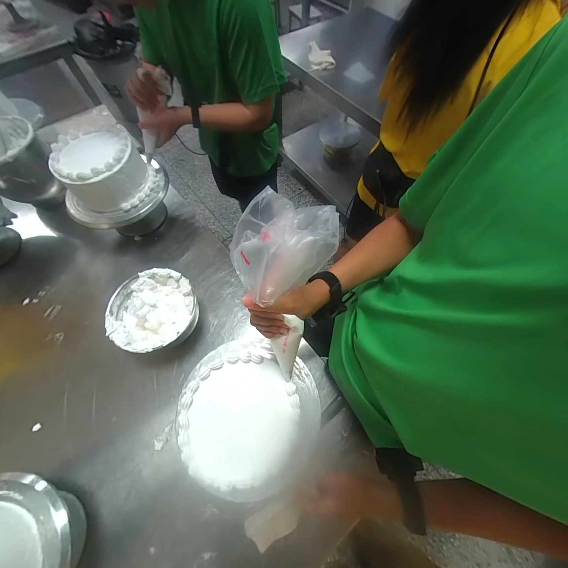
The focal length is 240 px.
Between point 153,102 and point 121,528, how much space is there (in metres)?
1.010

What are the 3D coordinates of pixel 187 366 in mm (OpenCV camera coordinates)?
(-259, 220, 649)

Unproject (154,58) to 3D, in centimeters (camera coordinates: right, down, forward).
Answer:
(-40.0, -69.6, 74.8)

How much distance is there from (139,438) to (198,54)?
968 mm

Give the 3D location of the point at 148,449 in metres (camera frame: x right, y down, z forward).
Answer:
(-0.318, 0.389, 0.571)

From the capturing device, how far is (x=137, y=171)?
65.7 centimetres

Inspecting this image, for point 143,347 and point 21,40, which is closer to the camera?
point 143,347

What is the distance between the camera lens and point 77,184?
1.898 feet

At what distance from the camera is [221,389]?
0.426 meters

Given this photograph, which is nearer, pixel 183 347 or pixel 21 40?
pixel 183 347

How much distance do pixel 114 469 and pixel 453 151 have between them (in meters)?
0.887

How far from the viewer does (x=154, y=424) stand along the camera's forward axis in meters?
0.590

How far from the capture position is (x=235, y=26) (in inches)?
26.78

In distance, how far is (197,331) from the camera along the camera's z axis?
26.90 inches

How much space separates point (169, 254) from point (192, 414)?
543 mm

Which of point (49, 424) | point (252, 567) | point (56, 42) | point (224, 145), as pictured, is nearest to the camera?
point (252, 567)

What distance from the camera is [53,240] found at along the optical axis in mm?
862

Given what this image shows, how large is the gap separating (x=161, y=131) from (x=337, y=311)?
28.08 inches

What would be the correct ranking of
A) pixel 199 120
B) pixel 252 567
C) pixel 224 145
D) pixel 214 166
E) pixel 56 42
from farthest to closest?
pixel 56 42 > pixel 214 166 > pixel 224 145 > pixel 199 120 > pixel 252 567

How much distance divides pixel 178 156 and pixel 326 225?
207.4cm

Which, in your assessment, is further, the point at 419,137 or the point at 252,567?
the point at 419,137

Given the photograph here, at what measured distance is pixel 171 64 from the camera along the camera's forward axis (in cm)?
71.1

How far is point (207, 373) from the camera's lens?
0.426 meters
